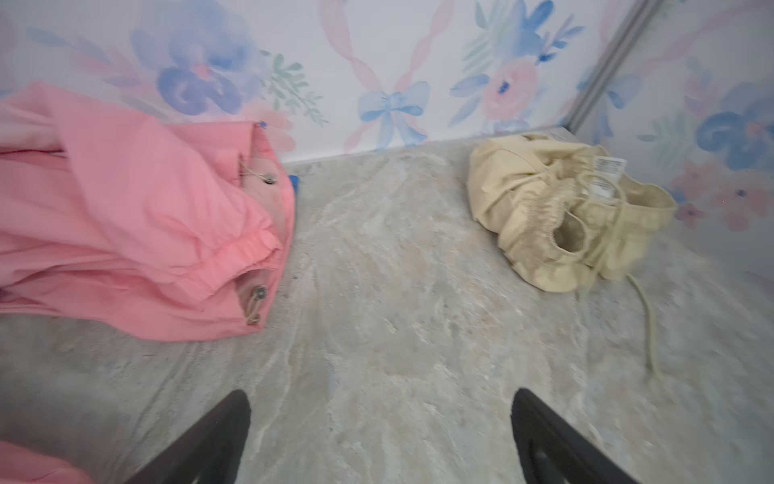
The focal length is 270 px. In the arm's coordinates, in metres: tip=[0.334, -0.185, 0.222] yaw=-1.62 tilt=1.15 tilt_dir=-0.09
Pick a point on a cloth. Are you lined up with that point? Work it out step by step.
Cloth: at (135, 229)
Going straight down, the gripper lands at: (359, 453)
Gap right in the picture ≈ -0.194 m
Gap up in the picture ≈ 0.134 m
Picture right, in the arm's axes = (cos(yaw), sin(yaw)) = (cos(-1.62), sin(-1.62)) = (-0.049, -0.999)
Picture up, in the arm's axes = (-sin(yaw), cos(yaw)) = (0.999, -0.049)
Move = gap right * picture right + gap up * picture up = -0.194 * (-0.049, -0.999) + 0.134 * (0.999, -0.049) = (0.143, 0.187) m
Goal = tip + move = (0.334, -0.185) + (0.143, 0.187) = (0.477, 0.002) m
Distance to move = sqrt(0.143^2 + 0.187^2) = 0.235 m
Lined up (within 0.02 m)? 0.235 >= 0.02, so no
